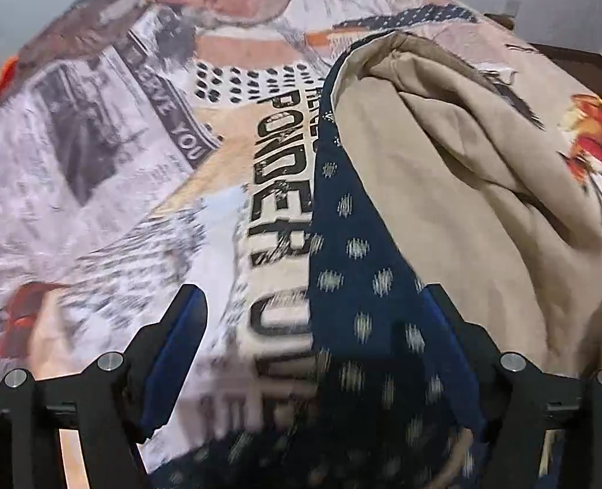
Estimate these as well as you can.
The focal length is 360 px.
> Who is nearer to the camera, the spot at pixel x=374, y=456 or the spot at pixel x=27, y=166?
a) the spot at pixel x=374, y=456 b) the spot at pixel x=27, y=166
a
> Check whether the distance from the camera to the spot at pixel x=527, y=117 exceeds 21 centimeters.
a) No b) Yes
b
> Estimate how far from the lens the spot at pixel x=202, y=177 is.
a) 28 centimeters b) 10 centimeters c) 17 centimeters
a
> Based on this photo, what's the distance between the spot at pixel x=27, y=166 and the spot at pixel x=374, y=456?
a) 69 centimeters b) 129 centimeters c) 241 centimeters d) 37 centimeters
d
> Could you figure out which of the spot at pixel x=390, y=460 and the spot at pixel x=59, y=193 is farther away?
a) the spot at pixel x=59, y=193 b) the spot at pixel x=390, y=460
a
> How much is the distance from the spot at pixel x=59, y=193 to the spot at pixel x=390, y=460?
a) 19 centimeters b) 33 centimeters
b
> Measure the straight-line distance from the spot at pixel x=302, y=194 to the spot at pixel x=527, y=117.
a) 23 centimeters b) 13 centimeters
a
